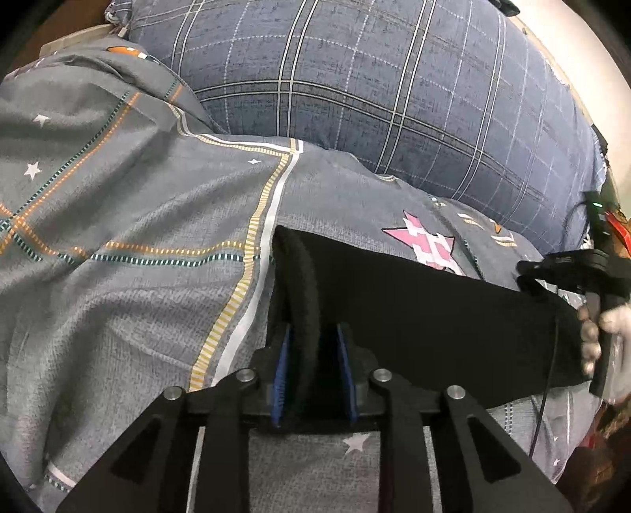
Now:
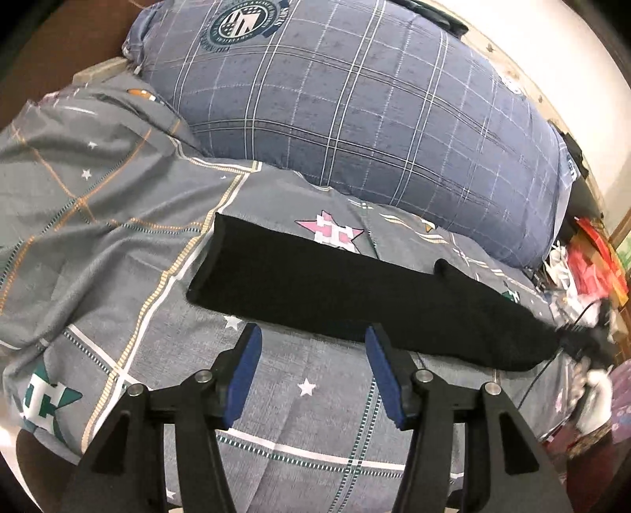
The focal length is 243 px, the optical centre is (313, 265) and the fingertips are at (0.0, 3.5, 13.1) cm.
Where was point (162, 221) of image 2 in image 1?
[165, 237]
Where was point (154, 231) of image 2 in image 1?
[152, 261]
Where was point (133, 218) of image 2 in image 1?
[112, 239]
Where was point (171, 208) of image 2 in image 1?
[180, 214]
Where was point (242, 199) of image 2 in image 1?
[295, 196]
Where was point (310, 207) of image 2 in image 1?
[388, 206]
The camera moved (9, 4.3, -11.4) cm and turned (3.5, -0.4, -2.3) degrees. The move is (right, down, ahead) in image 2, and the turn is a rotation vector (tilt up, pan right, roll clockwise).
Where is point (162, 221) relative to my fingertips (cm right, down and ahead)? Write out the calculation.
Match in image 1: (165, 237)
Lens distortion: too large to triangulate
Depth by eye ≈ 25.5 cm
Right of the camera ≈ -18.8 cm
Down from the camera ≈ -5.5 cm
From the fingertips = (right, down, depth) − fingertips = (-18.8, -5.5, 25.5) − (0.0, 3.5, 13.1) = (-18.8, -9.0, 12.4) cm
Would the fingertips close on that exact spot? no
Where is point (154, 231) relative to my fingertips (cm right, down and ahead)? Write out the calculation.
Match in image 1: (152, 261)
Lens distortion: too large to triangulate
Depth by eye ≈ 24.0 cm
Right of the camera ≈ -18.8 cm
Down from the camera ≈ -4.0 cm
From the fingertips = (right, down, depth) − fingertips = (-18.8, -4.0, 24.0) − (0.0, 3.5, 13.1) = (-18.8, -7.5, 10.9) cm
Would the fingertips close on that exact spot? no
